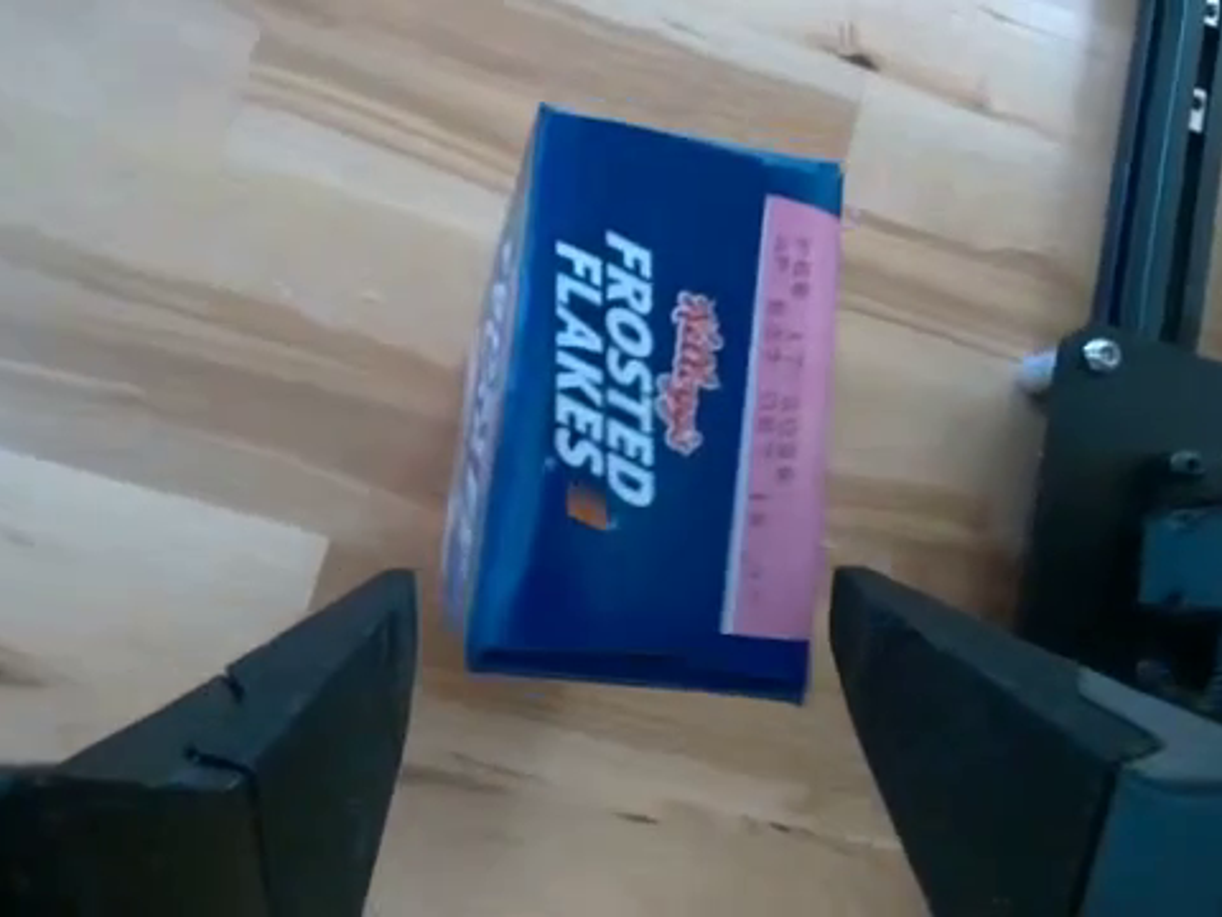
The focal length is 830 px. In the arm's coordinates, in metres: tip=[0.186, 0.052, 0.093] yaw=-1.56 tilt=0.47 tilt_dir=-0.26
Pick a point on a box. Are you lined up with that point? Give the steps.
Box: pixel (660, 396)
Where the gripper would land: (641, 597)
Offset right in the image ≈ 0.000 m
Offset up in the image ≈ 0.025 m
Image right, in the arm's axes = (cos(yaw), sin(yaw)) = (cos(-1.56), sin(-1.56)) = (0.011, -1.000)
Image up, in the arm's axes = (-sin(yaw), cos(yaw)) = (1.000, 0.011)
Move = offset right × image right + offset up × image up = 0.000 × (0.011, -1.000) + 0.025 × (1.000, 0.011) = (0.025, 0.000) m
Target = tip + move = (0.186, 0.052) + (0.025, 0.000) = (0.211, 0.052) m
Length of the move = √(0.025² + 0.000²) = 0.025 m
Lined up (within 0.02 m)? 0.025 ≥ 0.02, so no
